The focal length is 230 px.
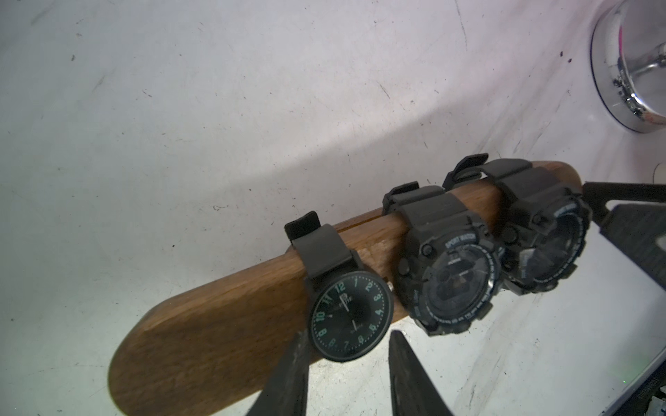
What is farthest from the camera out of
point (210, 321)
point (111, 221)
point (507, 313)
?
point (507, 313)

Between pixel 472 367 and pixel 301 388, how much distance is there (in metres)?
0.17

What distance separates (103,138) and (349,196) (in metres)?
0.18

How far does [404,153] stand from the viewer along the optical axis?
0.18 metres

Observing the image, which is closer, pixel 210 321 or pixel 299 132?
pixel 210 321

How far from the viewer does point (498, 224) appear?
11.3 centimetres

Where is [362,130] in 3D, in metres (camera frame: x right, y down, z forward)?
(0.016, -0.056, 0.179)

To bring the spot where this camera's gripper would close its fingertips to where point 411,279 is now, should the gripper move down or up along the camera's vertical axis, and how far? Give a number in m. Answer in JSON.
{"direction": "up", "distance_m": 0.024}

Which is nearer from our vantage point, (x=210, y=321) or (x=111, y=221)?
(x=210, y=321)

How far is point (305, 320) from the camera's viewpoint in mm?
90

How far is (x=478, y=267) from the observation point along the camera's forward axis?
3.54 inches

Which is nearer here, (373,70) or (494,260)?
(494,260)

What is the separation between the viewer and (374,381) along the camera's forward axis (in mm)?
177

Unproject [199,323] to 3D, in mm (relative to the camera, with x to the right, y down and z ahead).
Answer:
(-51, 39, 83)

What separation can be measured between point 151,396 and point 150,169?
0.461 feet

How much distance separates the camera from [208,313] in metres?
0.08

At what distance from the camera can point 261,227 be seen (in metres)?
0.17

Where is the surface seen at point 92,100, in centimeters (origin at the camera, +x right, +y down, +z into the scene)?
(-17.7, -7.2, 16.6)

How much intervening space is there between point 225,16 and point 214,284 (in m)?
0.19

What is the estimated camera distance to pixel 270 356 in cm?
9.0

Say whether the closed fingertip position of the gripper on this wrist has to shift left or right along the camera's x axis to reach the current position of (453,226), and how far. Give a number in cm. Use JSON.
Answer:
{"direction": "right", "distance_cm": 4.3}

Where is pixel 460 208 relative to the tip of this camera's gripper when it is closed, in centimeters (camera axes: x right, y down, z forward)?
(4.9, -5.0, 0.1)

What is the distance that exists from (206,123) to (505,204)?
19.6cm

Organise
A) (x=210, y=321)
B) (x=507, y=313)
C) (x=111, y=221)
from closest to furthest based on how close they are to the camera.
1. (x=210, y=321)
2. (x=111, y=221)
3. (x=507, y=313)

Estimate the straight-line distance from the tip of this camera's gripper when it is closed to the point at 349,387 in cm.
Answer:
11.0

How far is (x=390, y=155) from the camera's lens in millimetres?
180

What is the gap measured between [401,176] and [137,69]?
20.7 cm
